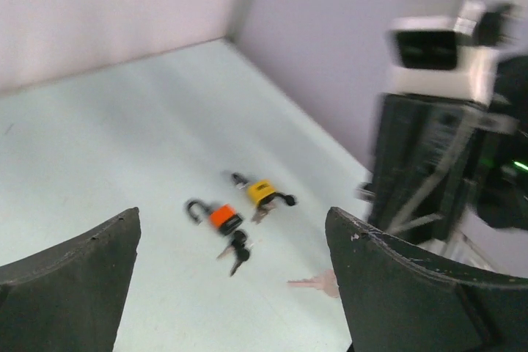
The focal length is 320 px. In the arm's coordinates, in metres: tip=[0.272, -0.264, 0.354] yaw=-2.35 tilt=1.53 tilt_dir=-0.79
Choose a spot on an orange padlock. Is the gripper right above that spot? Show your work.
Orange padlock: pixel (223, 217)
Where the gripper would land: (154, 345)
Gap right in the image ≈ 0.083 m
Gap up in the image ≈ 0.194 m
Image right, in the arm's axes = (cos(yaw), sin(yaw)) = (cos(-2.35), sin(-2.35)) = (-0.703, -0.711)
Image up, in the arm's axes = (-sin(yaw), cos(yaw)) = (0.711, -0.703)
Move = gap right × image right + gap up × image up = 0.083 × (-0.703, -0.711) + 0.194 × (0.711, -0.703) = (0.080, -0.195) m
Goal = tip + move = (0.272, -0.264) + (0.080, -0.195) = (0.352, -0.459) m
Length of the move = √(0.080² + (-0.195)²) = 0.211 m
Lined up (within 0.02 m)? 0.211 ≥ 0.02, so no
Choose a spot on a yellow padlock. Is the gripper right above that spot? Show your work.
Yellow padlock: pixel (262, 192)
Where the gripper would land: (154, 345)
Gap right in the image ≈ 0.153 m
Gap up in the image ≈ 0.255 m
Image right, in the arm's axes = (cos(yaw), sin(yaw)) = (cos(-2.35), sin(-2.35)) = (-0.703, -0.711)
Image up, in the arm's axes = (-sin(yaw), cos(yaw)) = (0.711, -0.703)
Move = gap right × image right + gap up × image up = 0.153 × (-0.703, -0.711) + 0.255 × (0.711, -0.703) = (0.074, -0.288) m
Goal = tip + move = (0.272, -0.264) + (0.074, -0.288) = (0.346, -0.552) m
Length of the move = √(0.074² + (-0.288)²) = 0.297 m
Lined up (within 0.02 m)? 0.297 ≥ 0.02, so no
